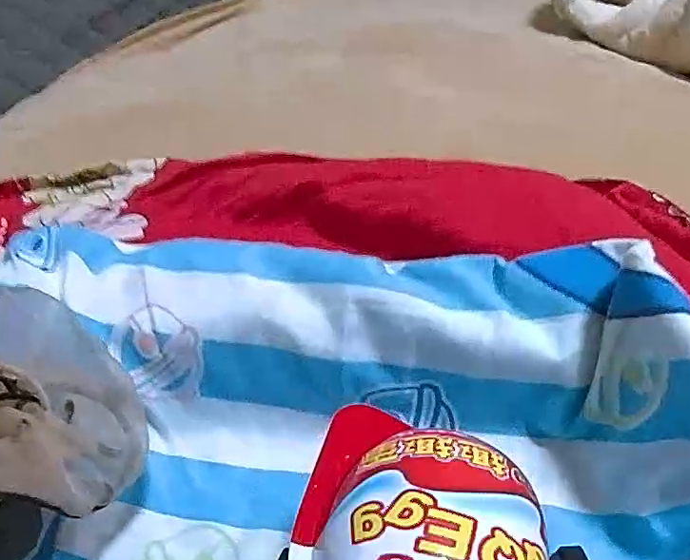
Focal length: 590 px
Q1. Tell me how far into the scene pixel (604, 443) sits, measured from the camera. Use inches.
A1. 6.0 in

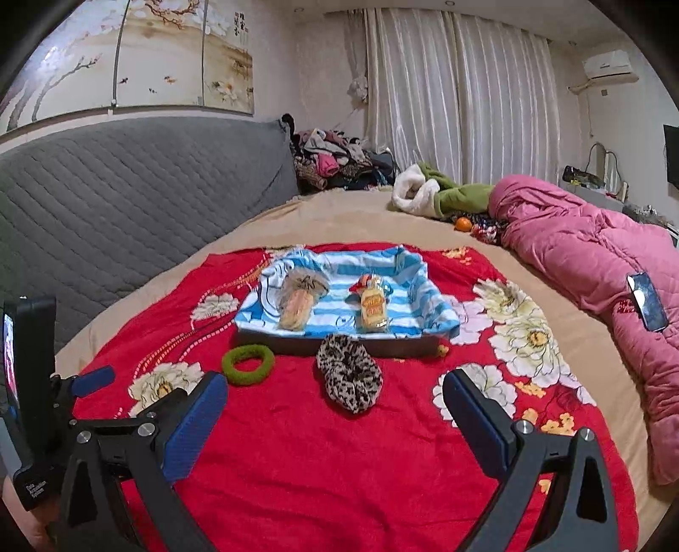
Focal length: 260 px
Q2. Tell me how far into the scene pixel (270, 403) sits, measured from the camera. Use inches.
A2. 11.6 in

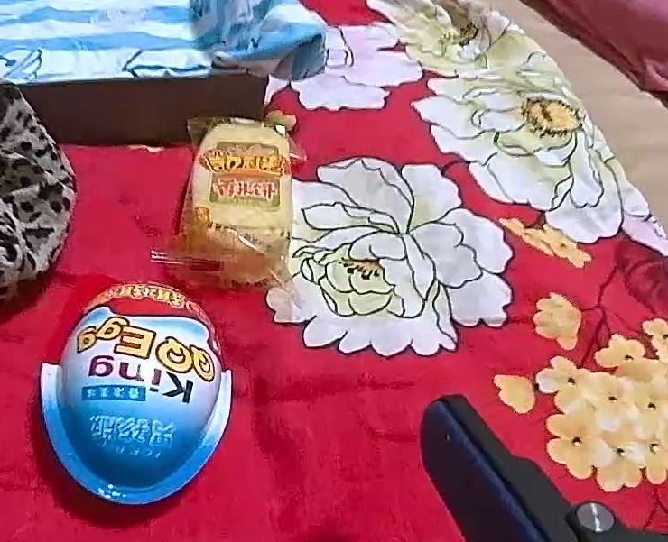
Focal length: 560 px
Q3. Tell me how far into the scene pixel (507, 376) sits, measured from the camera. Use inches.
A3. 7.6 in

